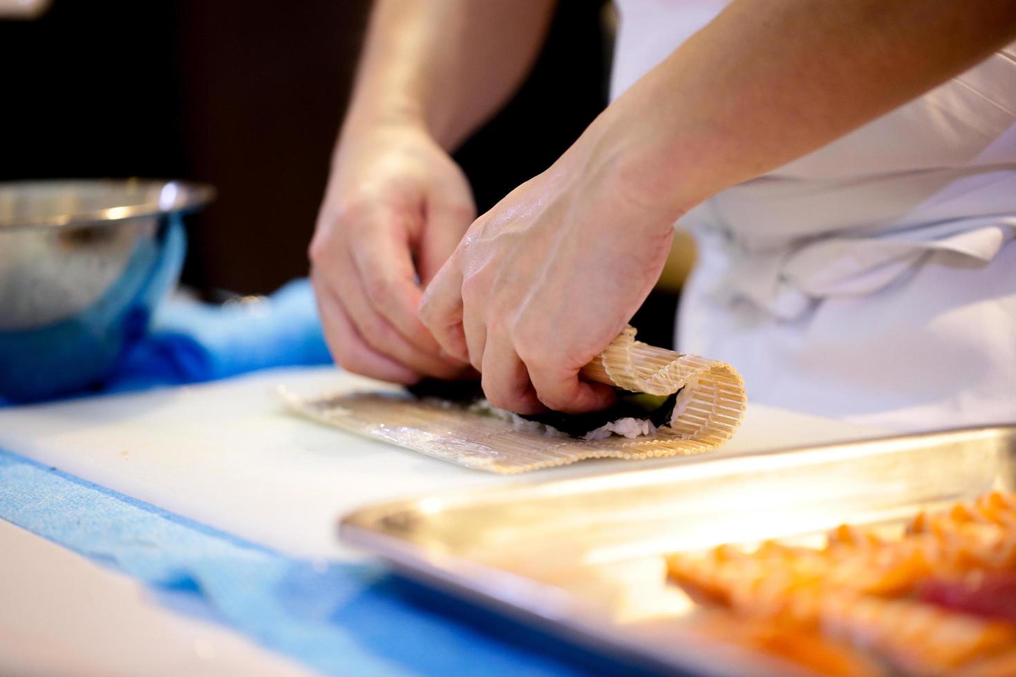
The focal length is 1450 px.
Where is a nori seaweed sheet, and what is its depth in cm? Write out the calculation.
Location: (559, 417)
Edges: (406, 389), (670, 415)
Apparent size = sqrt((670 - 406)^2 + (415 - 389)^2) = 265 px
Real size: about 15.0 cm
Distance from the camera = focal length * real size / apparent size = 1450 * 15.0 / 265 = 82.1 cm
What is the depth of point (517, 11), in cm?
114.8
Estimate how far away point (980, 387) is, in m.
0.857
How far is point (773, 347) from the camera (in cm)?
95.9
